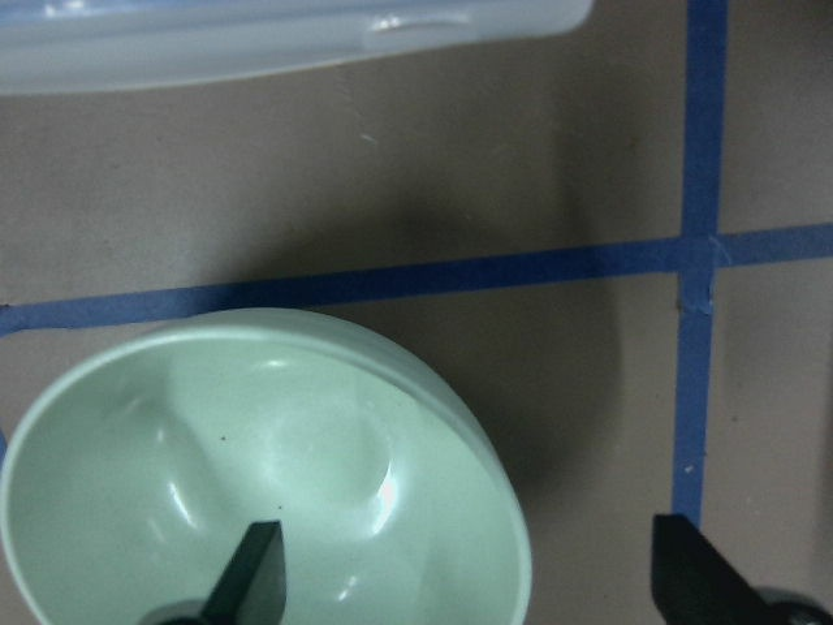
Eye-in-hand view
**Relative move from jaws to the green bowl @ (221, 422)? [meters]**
left by 0.076; up by 0.018; forward by 0.038

